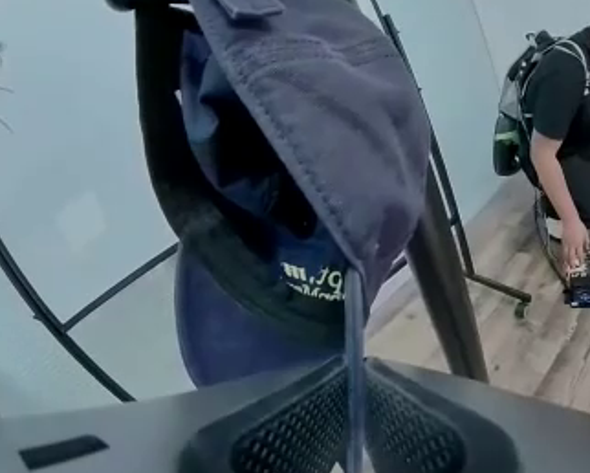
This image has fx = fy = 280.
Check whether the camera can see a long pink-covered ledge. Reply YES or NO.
NO
